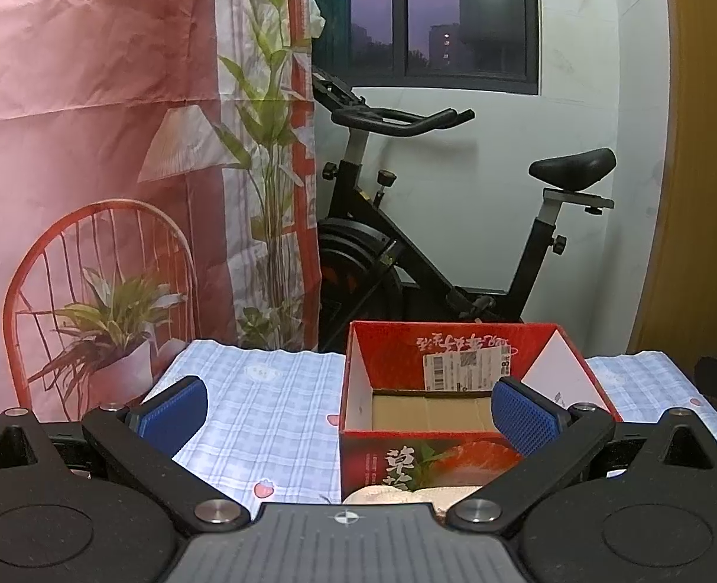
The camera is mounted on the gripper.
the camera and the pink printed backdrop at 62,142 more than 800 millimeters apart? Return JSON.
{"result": false}

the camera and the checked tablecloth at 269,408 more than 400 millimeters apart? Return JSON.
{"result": true}

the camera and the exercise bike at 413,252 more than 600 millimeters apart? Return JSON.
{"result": true}

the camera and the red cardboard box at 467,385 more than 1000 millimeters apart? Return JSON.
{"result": false}

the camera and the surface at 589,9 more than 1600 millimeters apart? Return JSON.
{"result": false}

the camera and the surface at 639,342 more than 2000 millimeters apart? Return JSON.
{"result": false}

